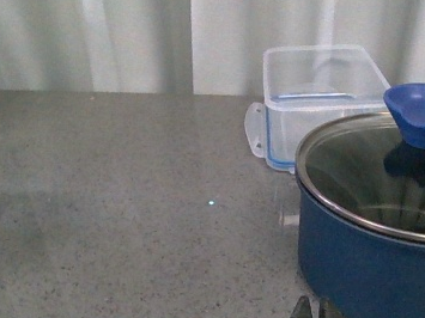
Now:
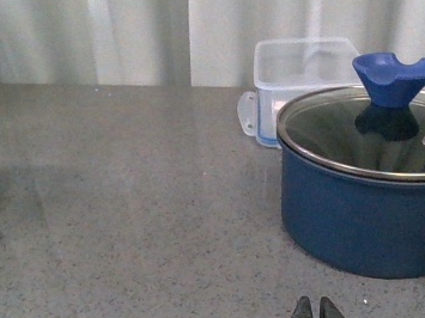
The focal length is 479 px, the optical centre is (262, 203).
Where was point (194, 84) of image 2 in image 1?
[196, 92]
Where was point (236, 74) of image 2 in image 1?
[241, 81]
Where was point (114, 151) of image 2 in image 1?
[111, 173]
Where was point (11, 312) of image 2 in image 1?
out of view
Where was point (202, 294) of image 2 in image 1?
out of view
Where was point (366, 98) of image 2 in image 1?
[394, 130]
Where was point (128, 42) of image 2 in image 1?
[126, 47]
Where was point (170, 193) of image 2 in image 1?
[174, 227]
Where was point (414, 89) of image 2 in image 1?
out of view
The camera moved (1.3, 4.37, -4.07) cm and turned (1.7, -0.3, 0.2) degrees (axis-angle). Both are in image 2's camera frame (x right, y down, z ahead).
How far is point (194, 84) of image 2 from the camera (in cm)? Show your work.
Same point in image 1: (196, 92)
Lens distortion: small
Without the rotation = (196, 92) rotated by (-1.7, 0.3, -0.2) degrees = (199, 107)
Shift in y = 107 - 84 = 23 px
Pixels from centre = 107 - 203 = -96 px
Depth = (focal length * move down - pixels from centre * move ahead) / shift = (479 * 4.37 - (-96) * (-4.07)) / 23 = (2093.23 - 390.72) / 23 = 1702.51 / 23 = 74.0 cm
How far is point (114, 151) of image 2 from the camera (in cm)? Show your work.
Same point in image 1: (111, 173)
Lens distortion: small
Without the rotation = (111, 173) rotated by (-1.7, 0.3, -0.2) degrees = (114, 188)
Shift in y = 188 - 151 = 37 px
Pixels from centre = 188 - 203 = -15 px
Depth = (focal length * move down - pixels from centre * move ahead) / shift = (479 * 4.37 - (-15) * (-4.07)) / 37 = (2093.23 - 61.05) / 37 = 2032.18 / 37 = 54.9 cm
